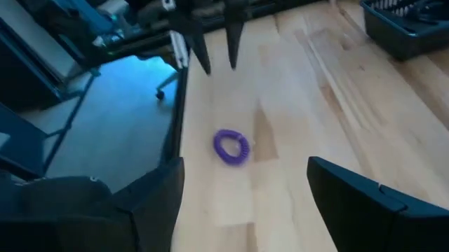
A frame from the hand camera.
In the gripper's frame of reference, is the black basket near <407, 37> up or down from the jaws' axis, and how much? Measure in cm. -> In the gripper's own frame, the vertical correction needed to align with the black basket near <407, 37> is 6.0 centimeters up.
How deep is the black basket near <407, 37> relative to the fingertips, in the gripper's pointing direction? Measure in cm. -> Moving straight along its axis, the tool tip reaches the level of the black basket near <407, 37> after 20.2 centimeters.
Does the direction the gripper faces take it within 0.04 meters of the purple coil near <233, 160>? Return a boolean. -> false
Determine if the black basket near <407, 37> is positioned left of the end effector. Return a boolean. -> false
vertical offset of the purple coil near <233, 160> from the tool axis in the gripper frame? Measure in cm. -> The gripper's vertical error to the purple coil near <233, 160>, expressed in its own frame, is 8.5 centimeters down.
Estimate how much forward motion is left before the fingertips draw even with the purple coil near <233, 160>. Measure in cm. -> Depth-wise, along the approach, the purple coil near <233, 160> lies in front of the fingers by 15.5 centimeters.
